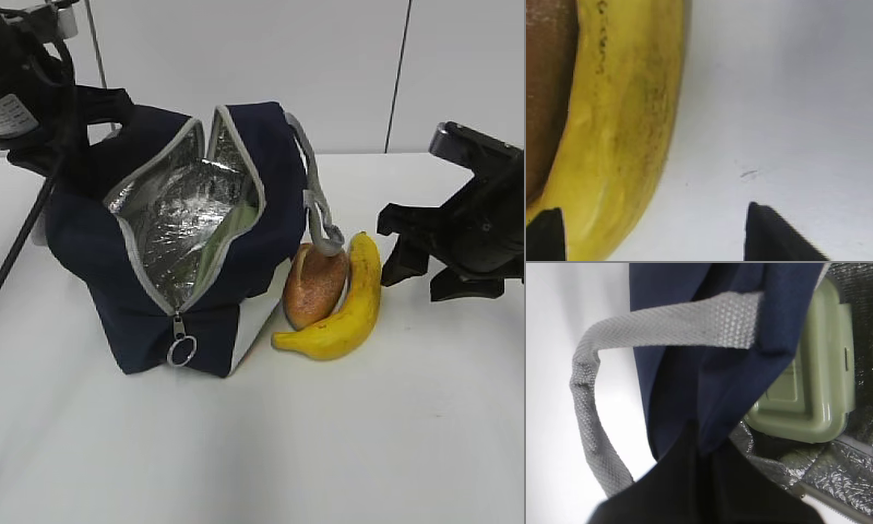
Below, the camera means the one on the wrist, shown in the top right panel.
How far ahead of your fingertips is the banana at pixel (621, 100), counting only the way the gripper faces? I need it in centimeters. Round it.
Roughly 5 cm.
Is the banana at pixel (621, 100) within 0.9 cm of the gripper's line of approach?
No.
